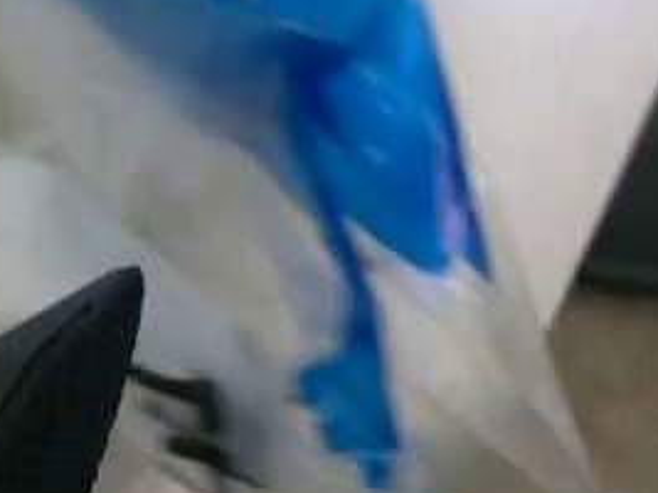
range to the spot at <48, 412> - 0.10 meters
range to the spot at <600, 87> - 0.56 meters
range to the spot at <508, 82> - 0.50 meters
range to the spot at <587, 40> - 0.52 meters
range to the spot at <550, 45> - 0.50 meters
